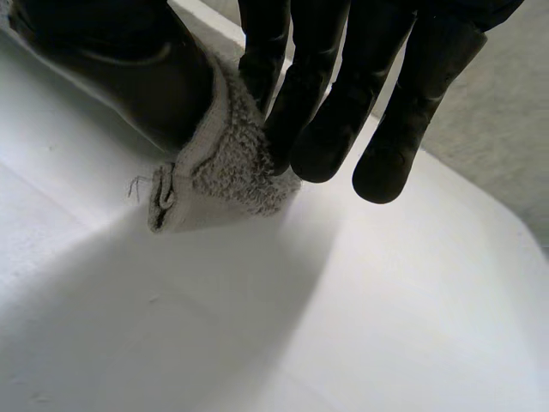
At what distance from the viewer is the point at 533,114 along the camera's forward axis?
490 millimetres

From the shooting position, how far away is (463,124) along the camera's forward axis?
53.3 cm

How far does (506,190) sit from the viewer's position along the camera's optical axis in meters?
0.540

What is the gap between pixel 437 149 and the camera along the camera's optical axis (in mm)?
559

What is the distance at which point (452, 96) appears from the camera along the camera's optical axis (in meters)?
0.524

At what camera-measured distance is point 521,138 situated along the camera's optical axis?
507 millimetres

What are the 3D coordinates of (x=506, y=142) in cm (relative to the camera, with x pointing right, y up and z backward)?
(36.3, 9.5, -51.7)

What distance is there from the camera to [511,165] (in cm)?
52.6

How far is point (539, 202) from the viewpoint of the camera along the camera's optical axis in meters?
0.528

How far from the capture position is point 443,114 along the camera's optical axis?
1.769 feet

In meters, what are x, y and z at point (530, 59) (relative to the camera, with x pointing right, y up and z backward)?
(0.362, 0.201, -0.468)

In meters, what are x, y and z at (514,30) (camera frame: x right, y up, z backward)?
(0.336, 0.239, -0.463)

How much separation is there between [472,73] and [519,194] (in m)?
0.207
